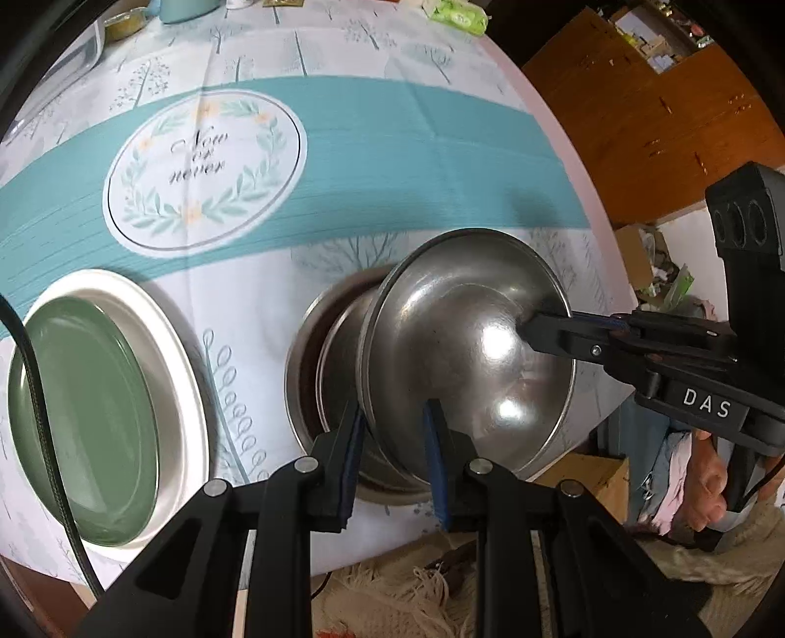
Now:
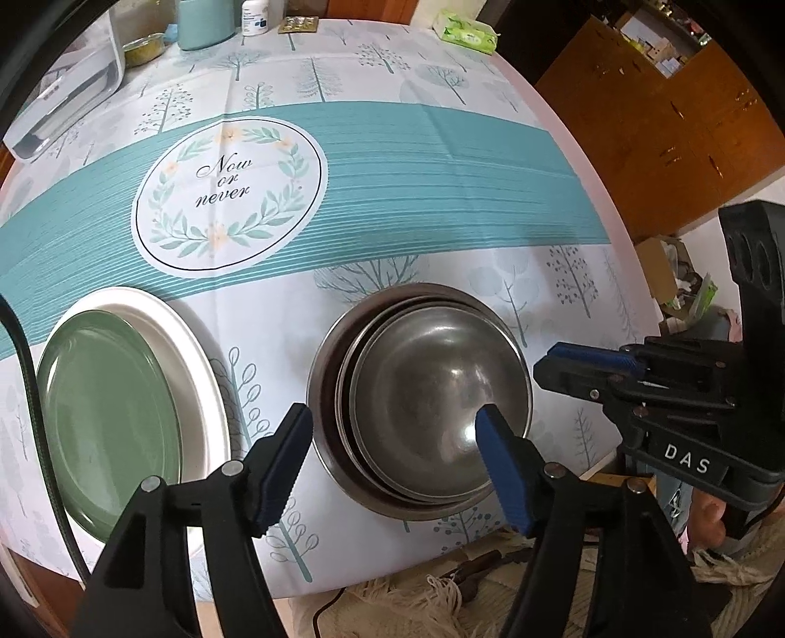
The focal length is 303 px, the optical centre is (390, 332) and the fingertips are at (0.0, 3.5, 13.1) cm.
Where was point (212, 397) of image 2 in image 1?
[187, 383]
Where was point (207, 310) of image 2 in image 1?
[180, 291]
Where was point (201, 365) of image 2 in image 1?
[175, 349]
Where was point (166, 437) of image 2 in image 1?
[141, 426]
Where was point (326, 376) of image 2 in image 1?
[304, 357]
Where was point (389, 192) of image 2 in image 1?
[370, 168]
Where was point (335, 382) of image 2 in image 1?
[316, 363]
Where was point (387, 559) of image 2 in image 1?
[365, 544]
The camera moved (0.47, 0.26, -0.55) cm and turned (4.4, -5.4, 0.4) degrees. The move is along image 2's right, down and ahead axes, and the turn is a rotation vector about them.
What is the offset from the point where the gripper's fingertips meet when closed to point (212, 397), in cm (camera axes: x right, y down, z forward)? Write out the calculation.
Match in image 1: (187, 383)
Lens distortion: too large to triangulate
Depth by eye ≈ 17.4 cm
Right of the camera ≈ -12.0 cm
Down from the camera ≈ 4.3 cm
Offset = (right, down, depth) − fingertips = (-12.0, 4.3, 17.4) − (0.0, 3.5, 13.1) = (-12.0, 0.8, 4.3) cm
Would closing now pinch that exact spot? no
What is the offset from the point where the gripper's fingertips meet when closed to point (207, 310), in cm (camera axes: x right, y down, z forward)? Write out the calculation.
Match in image 1: (180, 291)
Lens distortion: too large to triangulate
Depth by eye ≈ 20.2 cm
Right of the camera ≈ -14.1 cm
Down from the camera ≈ -1.7 cm
Offset = (right, down, depth) − fingertips = (-14.1, -1.7, 20.2) − (0.0, 3.5, 13.1) = (-14.1, -5.2, 7.1) cm
Would closing now pinch that exact spot? no
